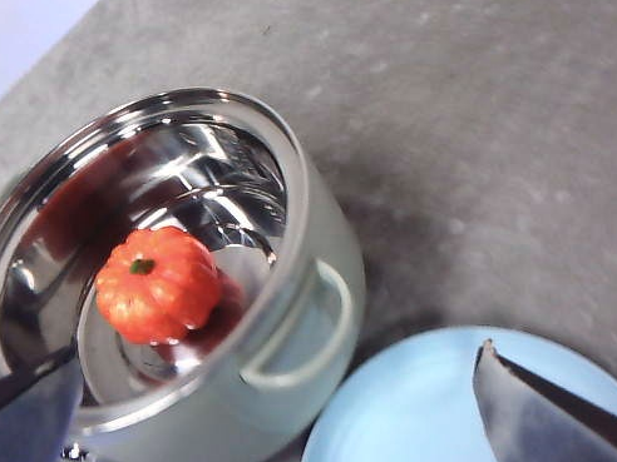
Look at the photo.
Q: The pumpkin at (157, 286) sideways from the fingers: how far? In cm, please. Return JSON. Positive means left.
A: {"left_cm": 8}
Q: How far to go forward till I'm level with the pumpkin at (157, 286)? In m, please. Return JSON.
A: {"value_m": 0.20}
